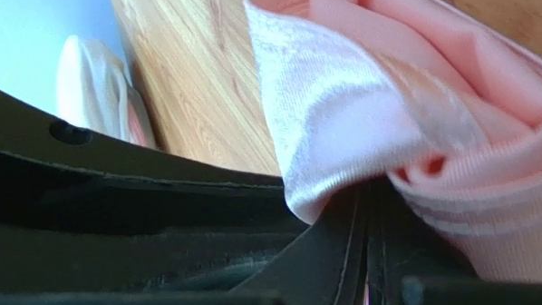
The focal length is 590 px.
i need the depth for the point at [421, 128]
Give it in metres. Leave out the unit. 0.094
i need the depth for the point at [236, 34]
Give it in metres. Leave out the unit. 0.250
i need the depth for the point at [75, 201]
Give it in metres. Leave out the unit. 0.145
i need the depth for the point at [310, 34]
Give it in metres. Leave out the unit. 0.118
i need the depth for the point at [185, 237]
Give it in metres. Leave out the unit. 0.141
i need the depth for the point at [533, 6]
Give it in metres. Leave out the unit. 0.090
